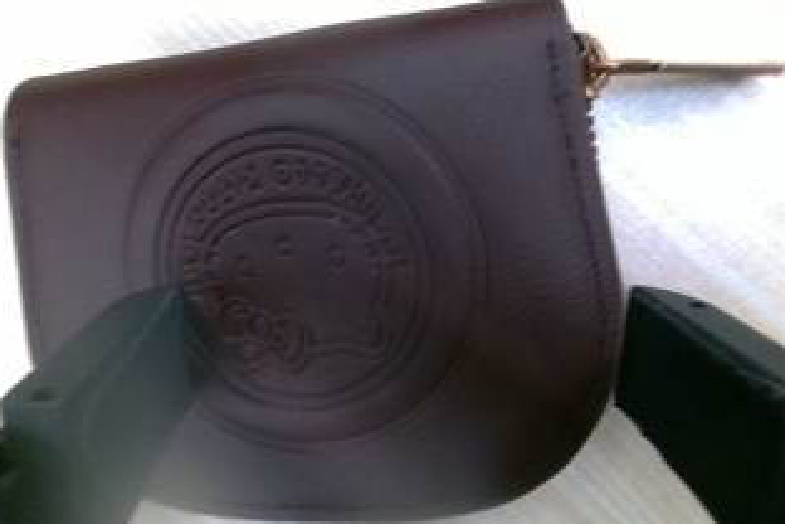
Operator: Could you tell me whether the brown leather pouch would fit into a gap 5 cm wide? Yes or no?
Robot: no
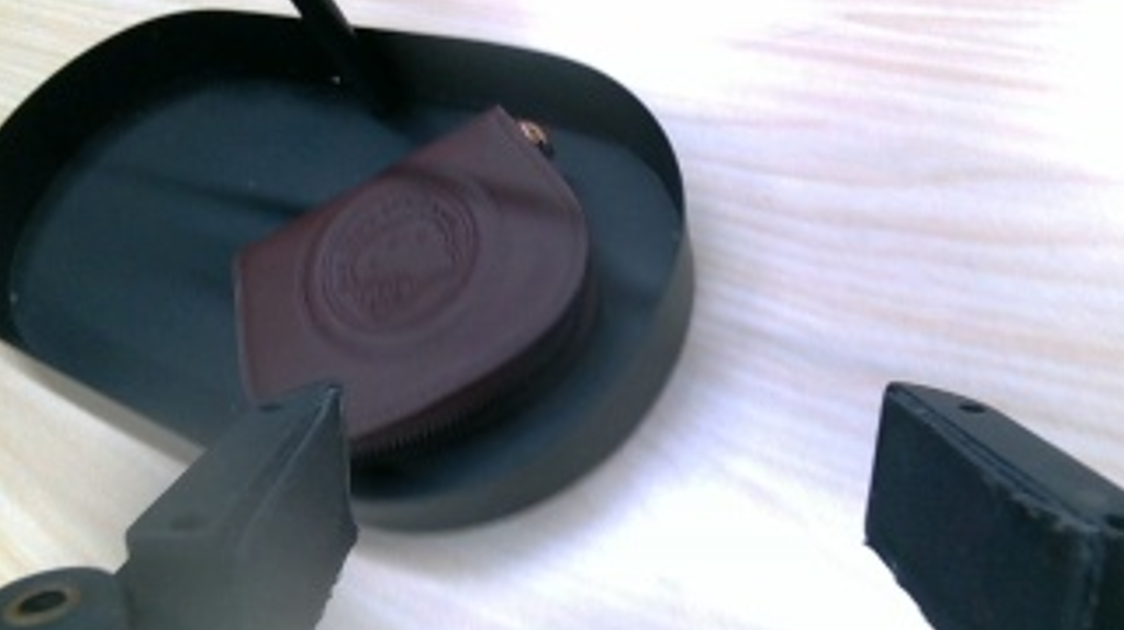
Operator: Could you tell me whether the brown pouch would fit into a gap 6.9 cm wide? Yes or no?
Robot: no
